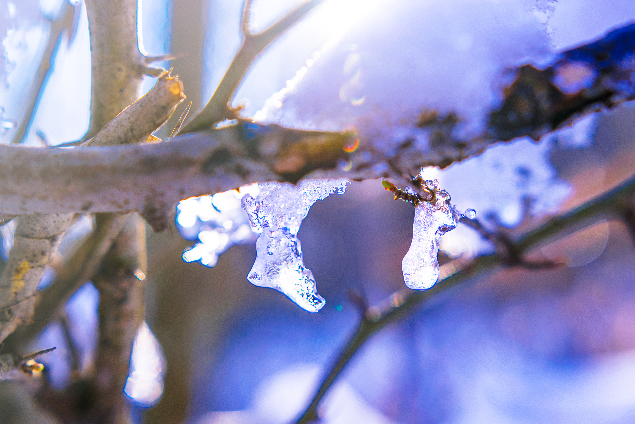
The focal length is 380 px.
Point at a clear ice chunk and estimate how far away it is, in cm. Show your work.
Pixel: (284, 238)
Endpoints: (285, 294), (287, 183)
Apparent size = sqrt((287 - 285)**2 + (294 - 183)**2) = 111 px
Real size ~ 3.0 cm
Distance = focal length * real size / apparent size = 380 * 3.0 / 111 = 10.3 cm
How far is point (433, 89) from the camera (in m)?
0.074
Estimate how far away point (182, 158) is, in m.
0.074
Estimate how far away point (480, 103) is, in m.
0.070
